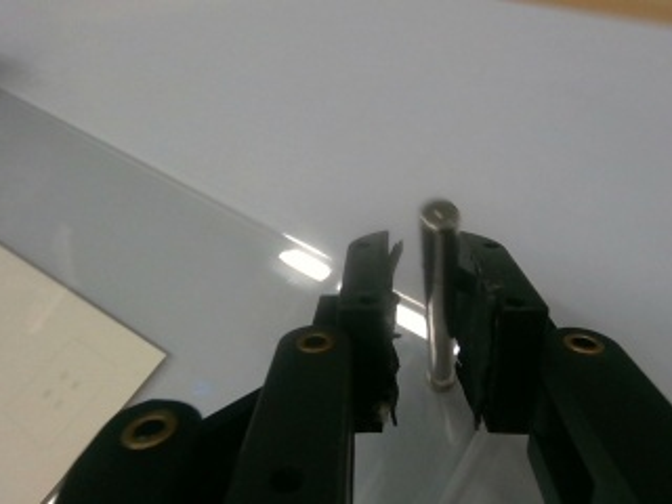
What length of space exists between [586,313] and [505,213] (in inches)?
1.68

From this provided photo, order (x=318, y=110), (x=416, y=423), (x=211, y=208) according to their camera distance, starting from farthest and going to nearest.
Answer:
1. (x=318, y=110)
2. (x=211, y=208)
3. (x=416, y=423)

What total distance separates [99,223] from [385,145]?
0.385 feet

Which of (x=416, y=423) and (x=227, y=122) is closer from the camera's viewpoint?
(x=416, y=423)

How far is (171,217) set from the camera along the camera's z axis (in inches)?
7.18

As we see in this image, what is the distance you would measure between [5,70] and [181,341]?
0.818ft

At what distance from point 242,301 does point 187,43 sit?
18.7cm

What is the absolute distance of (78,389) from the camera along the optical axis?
14.5 cm

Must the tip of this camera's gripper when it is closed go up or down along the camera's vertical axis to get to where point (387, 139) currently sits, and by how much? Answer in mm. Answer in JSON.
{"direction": "up", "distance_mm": 52}

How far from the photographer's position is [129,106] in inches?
9.39

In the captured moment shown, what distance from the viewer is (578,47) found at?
19.4 cm

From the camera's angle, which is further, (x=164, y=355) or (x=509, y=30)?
(x=509, y=30)

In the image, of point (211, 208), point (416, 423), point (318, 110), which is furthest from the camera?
point (318, 110)

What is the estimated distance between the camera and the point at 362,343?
0.241 feet

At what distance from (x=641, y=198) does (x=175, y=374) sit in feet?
0.516

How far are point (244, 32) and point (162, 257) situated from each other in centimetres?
15.5

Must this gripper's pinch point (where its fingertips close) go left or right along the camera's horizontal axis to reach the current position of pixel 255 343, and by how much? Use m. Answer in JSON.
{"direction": "left", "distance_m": 0.043}

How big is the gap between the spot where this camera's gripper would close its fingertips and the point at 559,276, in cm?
5.2

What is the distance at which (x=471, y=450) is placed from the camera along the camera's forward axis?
0.356ft

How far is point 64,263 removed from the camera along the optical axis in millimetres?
180

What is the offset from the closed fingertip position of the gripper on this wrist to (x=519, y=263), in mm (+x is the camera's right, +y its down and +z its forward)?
(38, -3, 25)

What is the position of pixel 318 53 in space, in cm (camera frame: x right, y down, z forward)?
(-0.9, -10.1, 23.3)

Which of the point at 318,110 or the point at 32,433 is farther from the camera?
the point at 318,110

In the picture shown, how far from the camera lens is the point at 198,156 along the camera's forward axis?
0.662 ft

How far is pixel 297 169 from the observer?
0.184 meters

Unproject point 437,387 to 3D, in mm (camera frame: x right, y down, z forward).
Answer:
(25, 33, 111)

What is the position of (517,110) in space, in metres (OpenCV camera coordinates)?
(0.073, -0.057, 0.178)
